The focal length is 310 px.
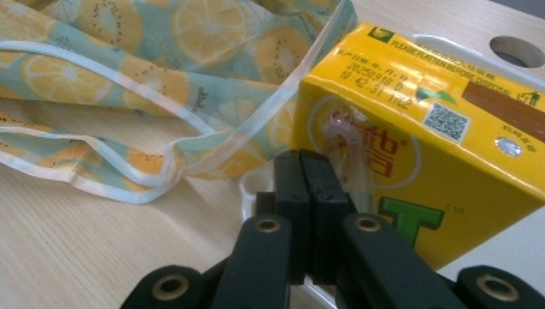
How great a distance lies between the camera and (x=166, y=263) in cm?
16.3

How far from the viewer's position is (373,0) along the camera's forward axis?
0.34m

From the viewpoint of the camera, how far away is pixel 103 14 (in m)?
0.20

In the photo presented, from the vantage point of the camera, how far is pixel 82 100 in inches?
7.49

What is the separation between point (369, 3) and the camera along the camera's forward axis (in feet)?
1.10

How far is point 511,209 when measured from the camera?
0.08 meters

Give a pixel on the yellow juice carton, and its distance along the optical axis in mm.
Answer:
(428, 141), 85 mm

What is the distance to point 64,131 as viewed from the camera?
18.9cm

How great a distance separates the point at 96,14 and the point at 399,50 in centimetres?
20.2

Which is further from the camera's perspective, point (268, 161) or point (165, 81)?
point (165, 81)

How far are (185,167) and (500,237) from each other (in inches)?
7.31

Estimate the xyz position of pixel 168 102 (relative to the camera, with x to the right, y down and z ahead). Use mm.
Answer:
(-68, -34, 198)

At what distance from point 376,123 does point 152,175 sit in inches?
5.75

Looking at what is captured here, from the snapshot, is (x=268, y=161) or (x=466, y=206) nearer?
(x=466, y=206)

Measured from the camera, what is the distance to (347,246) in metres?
0.07

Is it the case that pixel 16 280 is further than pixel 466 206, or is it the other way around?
pixel 16 280

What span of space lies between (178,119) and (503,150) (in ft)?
0.62

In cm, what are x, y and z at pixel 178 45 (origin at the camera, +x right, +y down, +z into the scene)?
(-6.4, -7.4, 20.8)
